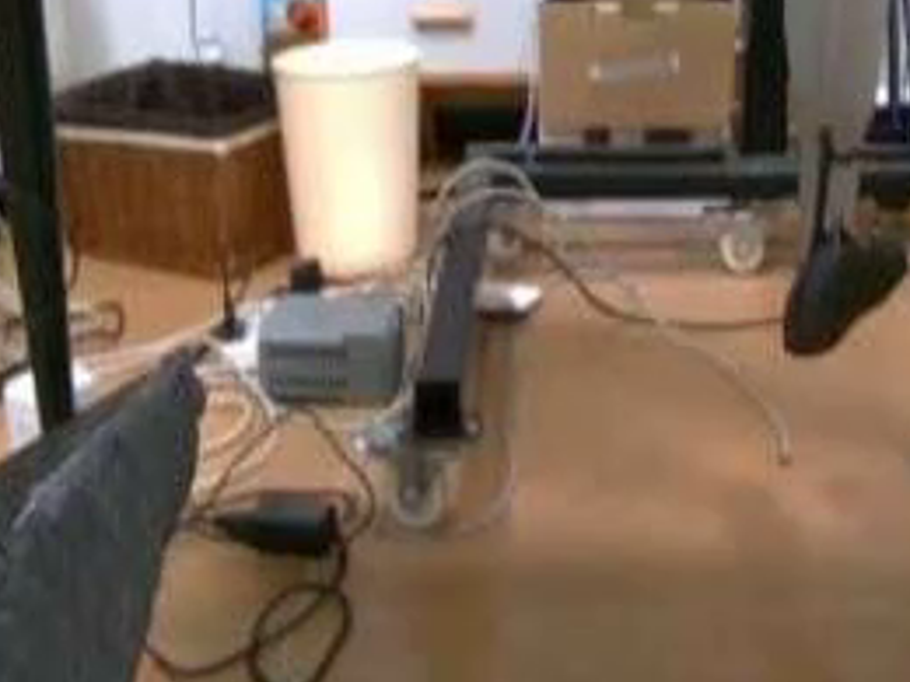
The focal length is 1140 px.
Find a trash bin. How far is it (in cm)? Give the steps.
Position in the image: (344, 92)
Edges: (287, 166), (419, 149)
Size in pixels = √((419 − 287)² + (166 − 149)²) = 133 px
Physical size ≈ 21.9 cm
Depth = focal length × physical size / size in pixels = 1140 × 21.9 / 133 = 187.7 cm
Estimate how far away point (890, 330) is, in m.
1.729
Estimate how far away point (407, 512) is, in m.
1.269
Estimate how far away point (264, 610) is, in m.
1.159
